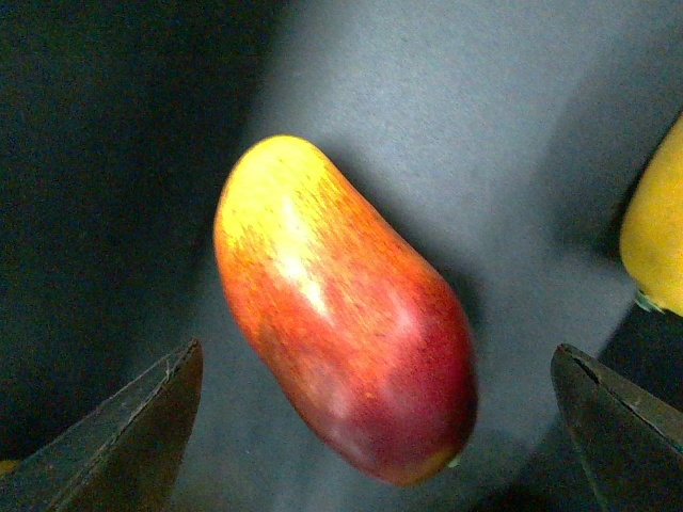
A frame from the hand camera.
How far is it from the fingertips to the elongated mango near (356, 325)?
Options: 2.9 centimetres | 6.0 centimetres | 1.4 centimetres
1.4 centimetres
